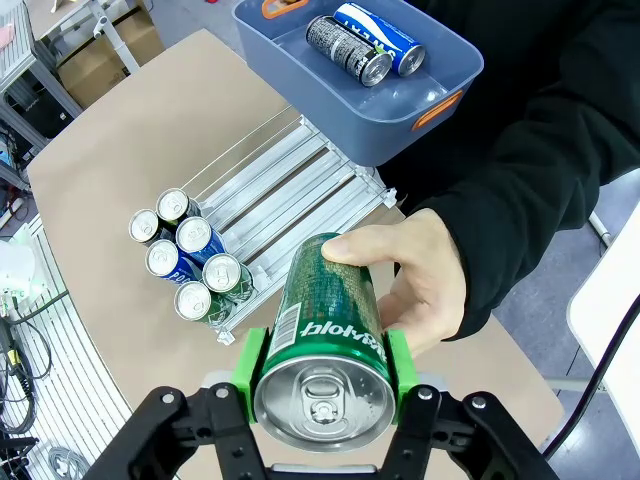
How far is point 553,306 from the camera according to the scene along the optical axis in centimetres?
144.7

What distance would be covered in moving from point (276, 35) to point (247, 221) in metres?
0.314

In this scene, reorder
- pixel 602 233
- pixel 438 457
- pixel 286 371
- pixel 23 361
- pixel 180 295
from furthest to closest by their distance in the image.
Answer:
pixel 602 233, pixel 23 361, pixel 438 457, pixel 180 295, pixel 286 371

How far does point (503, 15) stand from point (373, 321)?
44.3 cm

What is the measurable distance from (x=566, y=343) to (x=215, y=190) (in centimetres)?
166.7

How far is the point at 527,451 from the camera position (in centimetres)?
8.3

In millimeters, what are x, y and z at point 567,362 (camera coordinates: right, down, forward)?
(1188, 541, 1358)

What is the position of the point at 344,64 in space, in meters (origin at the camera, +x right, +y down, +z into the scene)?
(0.033, -0.228, 0.404)

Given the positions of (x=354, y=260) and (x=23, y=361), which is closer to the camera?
(x=354, y=260)

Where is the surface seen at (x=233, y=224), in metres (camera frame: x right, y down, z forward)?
(-0.148, -0.043, 0.620)

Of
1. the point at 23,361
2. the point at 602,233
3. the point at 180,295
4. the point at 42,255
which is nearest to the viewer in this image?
the point at 180,295

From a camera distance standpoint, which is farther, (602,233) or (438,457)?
(602,233)

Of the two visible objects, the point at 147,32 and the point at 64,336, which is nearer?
the point at 64,336

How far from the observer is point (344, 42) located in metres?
0.392

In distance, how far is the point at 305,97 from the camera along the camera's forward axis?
1.241ft

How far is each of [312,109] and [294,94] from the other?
3.6cm

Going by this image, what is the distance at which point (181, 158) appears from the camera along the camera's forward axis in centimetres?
66.6

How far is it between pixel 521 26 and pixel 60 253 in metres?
0.907

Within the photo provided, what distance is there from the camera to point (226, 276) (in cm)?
45.2

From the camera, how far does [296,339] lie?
0.462 ft

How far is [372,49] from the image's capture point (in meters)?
0.381

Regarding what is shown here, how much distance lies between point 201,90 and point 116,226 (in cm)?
34.6

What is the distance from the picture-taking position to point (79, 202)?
25.78 inches
